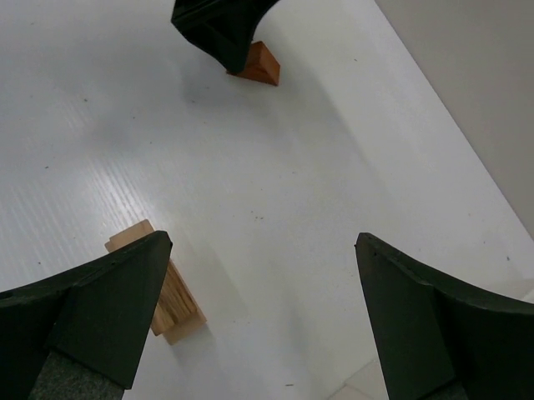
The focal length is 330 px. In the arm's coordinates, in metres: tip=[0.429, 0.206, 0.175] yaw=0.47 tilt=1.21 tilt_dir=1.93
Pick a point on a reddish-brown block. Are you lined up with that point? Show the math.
Reddish-brown block: at (262, 68)
Where the gripper would land if lowered straight down: (217, 272)
Error right in the picture ≈ 0.030 m
Error up in the picture ≈ 0.208 m
Picture right, in the arm's axes = (cos(yaw), sin(yaw)) = (cos(0.47), sin(0.47)) = (0.892, 0.453)
Picture up, in the arm's axes = (-sin(yaw), cos(yaw)) = (-0.453, 0.892)
Move = error right × picture right + error up × picture up = 0.030 × (0.892, 0.453) + 0.208 × (-0.453, 0.892) = (-0.067, 0.199) m
Target = tip + move = (0.429, 0.206) + (-0.067, 0.199) = (0.362, 0.405) m
Distance to move = √((-0.067)² + 0.199²) = 0.210 m
Lined up (within 0.02 m)? 0.210 ≥ 0.02, so no
